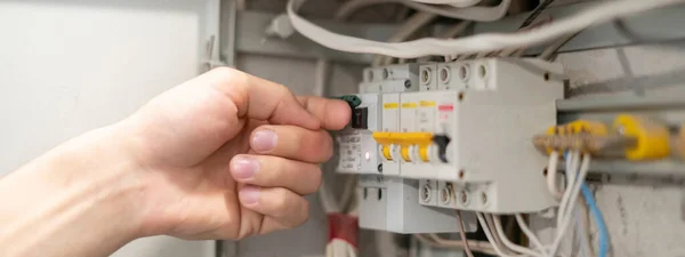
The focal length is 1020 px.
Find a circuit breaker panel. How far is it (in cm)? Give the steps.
Position in the image: (451, 138)
Edge pixels: (339, 168), (554, 111)
Size in pixels = √((554 - 339)² + (168 - 111)²) = 222 px
Physical size ≈ 11.0 cm
Distance from the camera = focal length · physical size / size in pixels = 1020 · 11.0 / 222 = 50.5 cm
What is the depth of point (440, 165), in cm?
49.6
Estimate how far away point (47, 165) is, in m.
0.514
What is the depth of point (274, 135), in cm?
54.1
